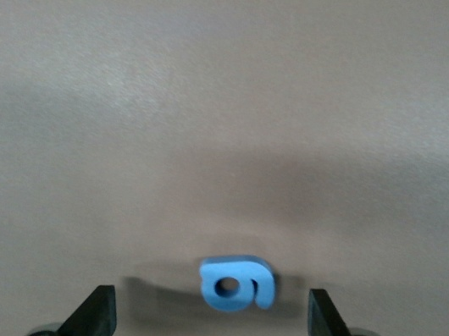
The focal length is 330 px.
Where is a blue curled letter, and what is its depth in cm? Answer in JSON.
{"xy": [252, 271], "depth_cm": 14.7}
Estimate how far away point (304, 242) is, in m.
0.151
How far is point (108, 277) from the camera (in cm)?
15.8
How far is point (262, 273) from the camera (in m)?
0.146
